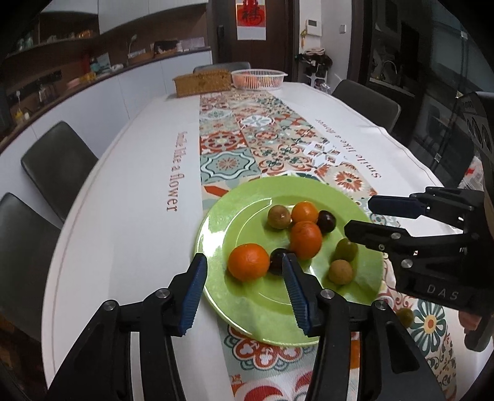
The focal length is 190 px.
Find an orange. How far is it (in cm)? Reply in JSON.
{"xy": [249, 259], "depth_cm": 16.3}
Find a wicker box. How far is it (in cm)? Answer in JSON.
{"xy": [215, 80], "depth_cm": 67.8}
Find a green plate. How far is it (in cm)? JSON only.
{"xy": [258, 308], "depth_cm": 15.7}
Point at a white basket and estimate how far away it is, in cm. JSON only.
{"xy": [256, 78], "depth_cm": 68.2}
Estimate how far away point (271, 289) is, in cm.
17.6
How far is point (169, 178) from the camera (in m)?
0.308
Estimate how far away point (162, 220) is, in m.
0.246
